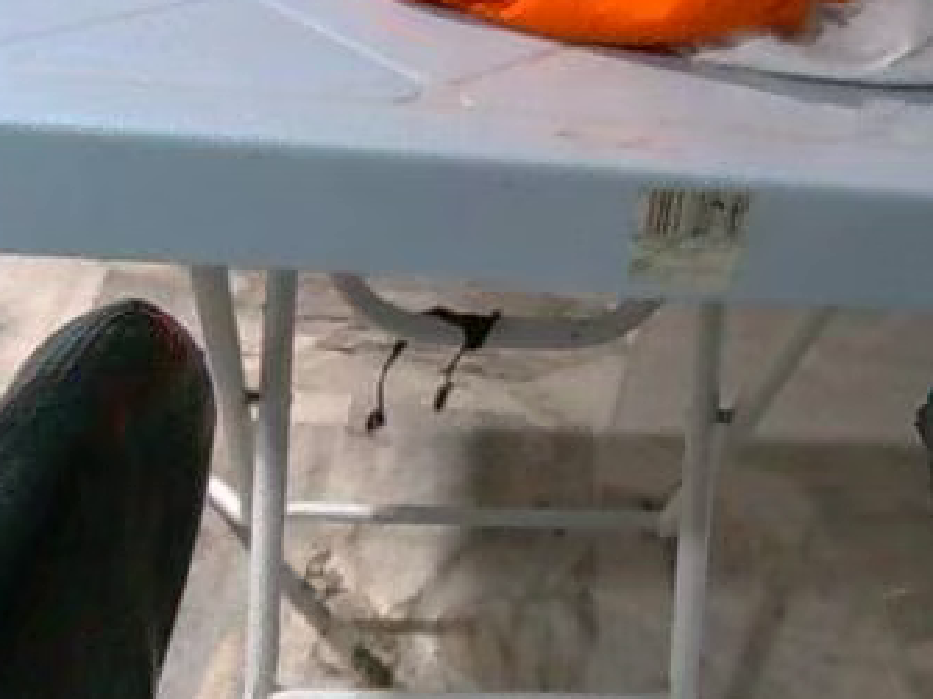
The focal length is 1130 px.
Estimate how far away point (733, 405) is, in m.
0.899
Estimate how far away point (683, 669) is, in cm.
89.1
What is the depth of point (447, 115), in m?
0.332
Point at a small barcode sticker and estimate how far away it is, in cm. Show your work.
Pixel: (689, 240)
Endpoints: (636, 236), (744, 240)
Span in pixels = sqrt((744 - 636)**2 + (240 - 236)**2) = 108 px
Actual span ~ 3.1 cm
Depth = focal length * actual span / span in pixels = 1130 * 3.1 / 108 = 32.4 cm
